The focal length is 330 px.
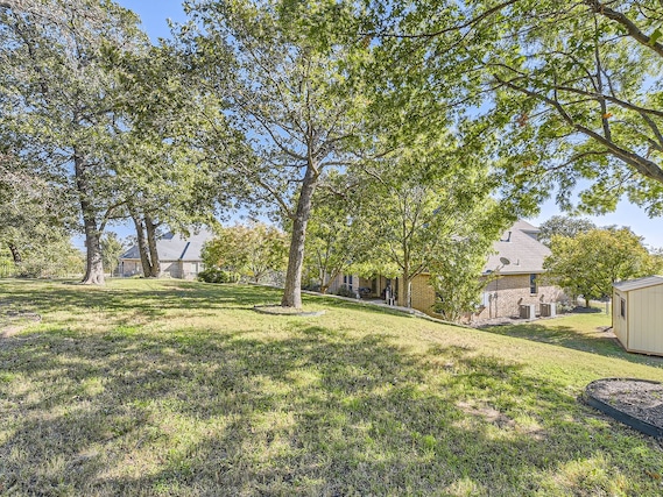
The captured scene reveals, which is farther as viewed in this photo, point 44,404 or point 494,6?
point 494,6

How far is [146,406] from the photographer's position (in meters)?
3.46

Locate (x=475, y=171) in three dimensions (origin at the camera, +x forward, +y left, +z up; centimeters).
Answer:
(774, -344, 182)

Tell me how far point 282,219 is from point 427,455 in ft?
29.2

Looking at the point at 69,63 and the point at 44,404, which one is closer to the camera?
the point at 44,404

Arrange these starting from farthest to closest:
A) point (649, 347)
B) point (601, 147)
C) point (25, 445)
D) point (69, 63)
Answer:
1. point (649, 347)
2. point (69, 63)
3. point (601, 147)
4. point (25, 445)

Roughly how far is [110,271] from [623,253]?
38182mm

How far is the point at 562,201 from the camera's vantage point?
7.26m

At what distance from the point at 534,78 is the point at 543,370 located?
470 centimetres

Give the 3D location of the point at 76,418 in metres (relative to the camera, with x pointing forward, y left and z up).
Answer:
(3.19, 2.34, -1.57)

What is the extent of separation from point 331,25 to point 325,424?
16.7 feet

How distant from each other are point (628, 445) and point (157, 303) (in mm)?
9723

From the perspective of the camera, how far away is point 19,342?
510 cm

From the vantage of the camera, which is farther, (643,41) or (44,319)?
(44,319)

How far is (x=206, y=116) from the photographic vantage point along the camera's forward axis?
7.79 m

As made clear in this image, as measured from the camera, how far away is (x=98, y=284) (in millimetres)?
12496

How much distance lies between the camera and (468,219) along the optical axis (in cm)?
1308

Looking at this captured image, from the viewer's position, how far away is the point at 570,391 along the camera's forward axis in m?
4.62

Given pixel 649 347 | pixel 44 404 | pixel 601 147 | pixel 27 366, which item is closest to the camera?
pixel 44 404

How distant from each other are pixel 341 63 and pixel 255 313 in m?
5.83

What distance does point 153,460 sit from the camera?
8.76ft

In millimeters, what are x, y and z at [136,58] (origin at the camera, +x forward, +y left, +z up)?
(7392, 4163, 4088)

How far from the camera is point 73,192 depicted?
35.8ft
